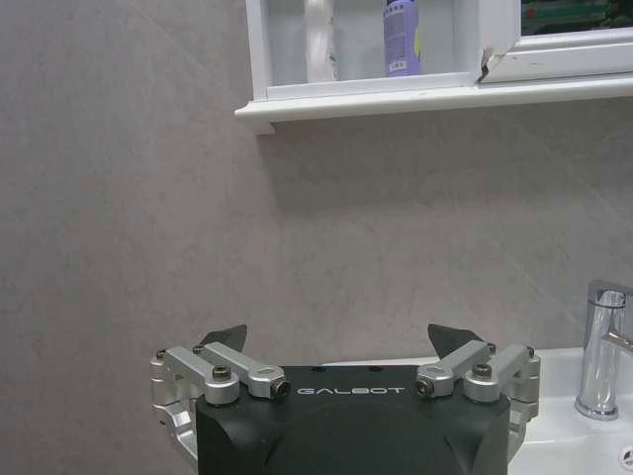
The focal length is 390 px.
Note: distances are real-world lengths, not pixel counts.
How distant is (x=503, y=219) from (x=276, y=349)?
0.405 m

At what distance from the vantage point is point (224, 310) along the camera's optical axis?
0.612 m

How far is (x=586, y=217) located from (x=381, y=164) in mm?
319

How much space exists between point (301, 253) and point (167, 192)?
0.226m

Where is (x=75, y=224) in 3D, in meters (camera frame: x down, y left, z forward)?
(-0.028, 0.383, 0.603)

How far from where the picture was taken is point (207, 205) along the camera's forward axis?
0.593 metres

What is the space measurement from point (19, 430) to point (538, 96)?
93.1cm

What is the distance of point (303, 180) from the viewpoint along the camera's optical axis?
0.583 m

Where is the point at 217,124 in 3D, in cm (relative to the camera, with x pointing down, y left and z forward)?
(-17.6, 15.3, 57.8)

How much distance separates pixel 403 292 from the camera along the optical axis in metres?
0.600

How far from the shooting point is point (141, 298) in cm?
61.4

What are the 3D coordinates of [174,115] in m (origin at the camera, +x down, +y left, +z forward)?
(-0.190, 0.217, 0.579)

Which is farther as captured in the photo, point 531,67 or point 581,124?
point 581,124

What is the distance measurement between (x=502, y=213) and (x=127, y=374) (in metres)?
0.649

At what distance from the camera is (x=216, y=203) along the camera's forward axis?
1.942ft

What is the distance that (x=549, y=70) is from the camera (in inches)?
17.64

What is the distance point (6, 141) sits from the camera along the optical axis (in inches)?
23.30

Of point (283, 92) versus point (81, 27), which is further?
point (81, 27)

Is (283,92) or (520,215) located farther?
(520,215)

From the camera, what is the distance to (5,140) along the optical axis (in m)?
0.592

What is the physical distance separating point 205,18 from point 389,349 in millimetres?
572
